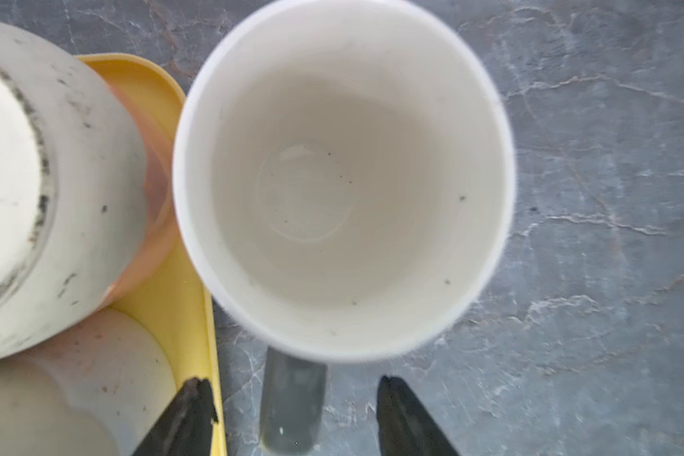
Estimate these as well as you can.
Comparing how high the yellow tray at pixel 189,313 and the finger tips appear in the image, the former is higher.
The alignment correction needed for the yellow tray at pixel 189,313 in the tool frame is 47 mm left and 44 mm down.
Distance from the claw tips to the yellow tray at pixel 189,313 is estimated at 96 mm.
